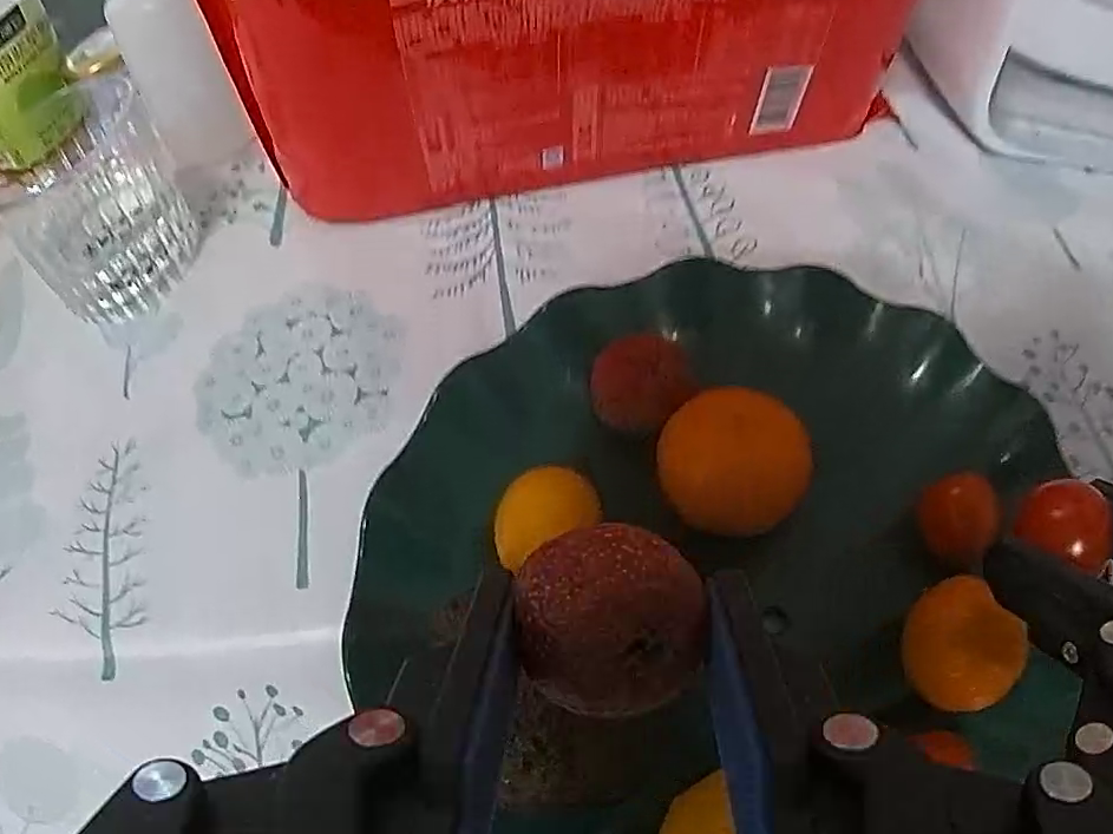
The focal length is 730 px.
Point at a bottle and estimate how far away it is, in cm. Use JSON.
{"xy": [155, 19], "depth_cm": 24.9}
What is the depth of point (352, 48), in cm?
20.7
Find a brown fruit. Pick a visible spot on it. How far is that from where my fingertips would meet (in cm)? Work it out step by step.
Where the fingertips would meet: at (598, 600), depth: about 13.1 cm
Brown fruit: at (614, 610), depth: about 10.1 cm
Forward = object depth - fingertip depth = 10.1 - 13.1 = -3.0 cm
Right of the fingertips: about 0.2 cm
Down from the fingertips: about -0.6 cm
Distance = sqrt(forward^2 + right^2 + down^2) = sqrt((-3.0)^2 + 0.2^2 + (-0.6)^2) = 3.1 cm
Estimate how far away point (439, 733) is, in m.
0.079
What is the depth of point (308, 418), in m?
0.251
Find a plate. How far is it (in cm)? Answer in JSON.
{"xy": [896, 402], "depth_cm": 24.0}
